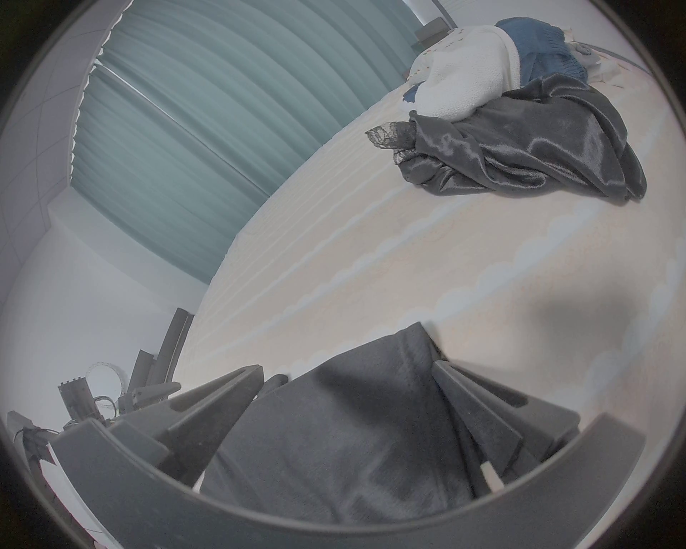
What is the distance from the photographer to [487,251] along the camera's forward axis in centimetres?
10.2

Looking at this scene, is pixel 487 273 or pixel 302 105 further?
pixel 302 105

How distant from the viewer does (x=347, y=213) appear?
0.252 metres

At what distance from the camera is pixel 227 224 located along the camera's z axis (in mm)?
1575

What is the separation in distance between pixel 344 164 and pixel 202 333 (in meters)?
0.687

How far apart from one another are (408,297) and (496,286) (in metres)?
0.058

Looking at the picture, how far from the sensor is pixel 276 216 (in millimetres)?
601

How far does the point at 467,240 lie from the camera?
11.6 centimetres

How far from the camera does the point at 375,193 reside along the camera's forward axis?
232 mm

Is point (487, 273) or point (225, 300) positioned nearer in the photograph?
point (487, 273)

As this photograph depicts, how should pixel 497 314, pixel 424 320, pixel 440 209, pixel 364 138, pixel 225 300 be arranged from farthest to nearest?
pixel 225 300, pixel 364 138, pixel 440 209, pixel 424 320, pixel 497 314

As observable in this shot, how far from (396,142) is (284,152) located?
1.360 m

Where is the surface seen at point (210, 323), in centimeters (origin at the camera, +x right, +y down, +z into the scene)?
(-42.0, 15.6, 50.4)

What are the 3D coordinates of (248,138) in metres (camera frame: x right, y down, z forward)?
(-0.680, -0.985, 1.058)

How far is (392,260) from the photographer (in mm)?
155

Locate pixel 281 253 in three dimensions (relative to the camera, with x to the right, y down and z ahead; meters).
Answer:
(-0.121, -0.042, 0.354)

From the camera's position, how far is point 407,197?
0.604ft

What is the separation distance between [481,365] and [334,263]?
0.169m

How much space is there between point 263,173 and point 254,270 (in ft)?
4.044

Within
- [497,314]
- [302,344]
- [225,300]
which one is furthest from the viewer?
[225,300]

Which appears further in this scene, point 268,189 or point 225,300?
point 268,189

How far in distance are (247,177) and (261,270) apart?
1.312 meters

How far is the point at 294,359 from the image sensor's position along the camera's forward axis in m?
0.172
